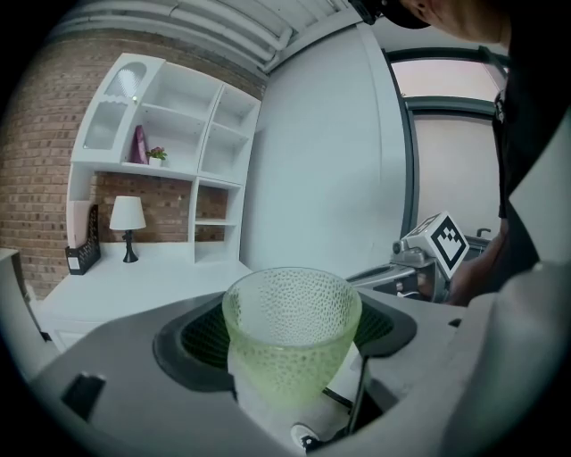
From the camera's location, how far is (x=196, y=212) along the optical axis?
0.894 meters

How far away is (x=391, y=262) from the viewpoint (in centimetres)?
19.3

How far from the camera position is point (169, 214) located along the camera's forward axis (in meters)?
0.755

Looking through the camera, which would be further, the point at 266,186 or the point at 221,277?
the point at 266,186

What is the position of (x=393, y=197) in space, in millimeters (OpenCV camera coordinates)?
(392, -107, 413)

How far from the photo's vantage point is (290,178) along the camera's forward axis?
811mm

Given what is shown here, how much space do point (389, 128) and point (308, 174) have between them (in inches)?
17.90

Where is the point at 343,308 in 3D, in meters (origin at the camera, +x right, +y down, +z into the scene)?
(0.045, 0.065, 0.094)

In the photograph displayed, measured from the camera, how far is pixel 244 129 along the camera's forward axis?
841 millimetres

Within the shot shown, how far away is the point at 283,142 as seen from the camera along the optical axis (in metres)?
0.856

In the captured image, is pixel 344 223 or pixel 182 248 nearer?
pixel 344 223

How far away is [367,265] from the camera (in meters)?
0.479

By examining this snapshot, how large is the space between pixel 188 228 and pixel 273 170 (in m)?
0.704

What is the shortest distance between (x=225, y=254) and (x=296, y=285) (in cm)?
93.3

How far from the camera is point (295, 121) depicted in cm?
77.9

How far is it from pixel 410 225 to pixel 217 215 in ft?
3.901

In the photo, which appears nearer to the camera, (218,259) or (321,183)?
(321,183)

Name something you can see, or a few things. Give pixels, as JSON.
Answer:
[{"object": "cup", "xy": [292, 330]}]
